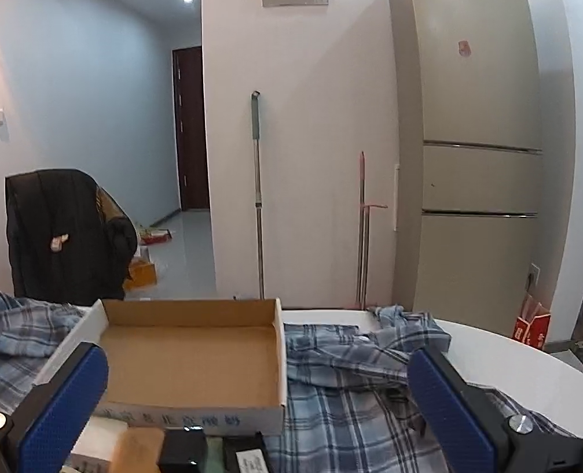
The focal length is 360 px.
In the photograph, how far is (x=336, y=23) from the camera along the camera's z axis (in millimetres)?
1506

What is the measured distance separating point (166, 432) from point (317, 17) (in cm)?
178.1

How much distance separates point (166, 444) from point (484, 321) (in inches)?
57.88

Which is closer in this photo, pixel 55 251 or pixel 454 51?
pixel 454 51

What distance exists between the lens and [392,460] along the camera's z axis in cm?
24.5

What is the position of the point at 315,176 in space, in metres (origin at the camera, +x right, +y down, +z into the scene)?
(0.117, -0.290, 1.712)

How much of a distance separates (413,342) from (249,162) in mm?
1476

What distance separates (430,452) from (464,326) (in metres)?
0.24

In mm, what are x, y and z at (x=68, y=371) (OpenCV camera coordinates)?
(-61, 38, 80)

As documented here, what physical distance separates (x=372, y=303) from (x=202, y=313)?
5.036 ft

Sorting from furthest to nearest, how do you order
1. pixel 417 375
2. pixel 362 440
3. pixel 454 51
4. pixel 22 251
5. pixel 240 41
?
pixel 240 41 > pixel 22 251 > pixel 454 51 > pixel 362 440 > pixel 417 375

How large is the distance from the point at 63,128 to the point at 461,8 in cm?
258.2

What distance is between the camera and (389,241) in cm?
175.9

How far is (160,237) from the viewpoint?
3280 millimetres

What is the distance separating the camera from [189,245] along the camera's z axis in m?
3.19

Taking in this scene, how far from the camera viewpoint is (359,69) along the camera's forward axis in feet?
5.12

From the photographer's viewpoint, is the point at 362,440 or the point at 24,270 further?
the point at 24,270

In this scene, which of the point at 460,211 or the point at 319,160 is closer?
the point at 460,211

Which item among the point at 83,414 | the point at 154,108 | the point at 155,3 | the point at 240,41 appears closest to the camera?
the point at 83,414

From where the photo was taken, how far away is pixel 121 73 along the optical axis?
2904 mm

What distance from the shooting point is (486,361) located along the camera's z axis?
372 mm

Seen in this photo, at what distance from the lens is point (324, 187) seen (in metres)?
1.72

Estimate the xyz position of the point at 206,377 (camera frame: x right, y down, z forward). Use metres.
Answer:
(-0.088, 0.151, 0.350)
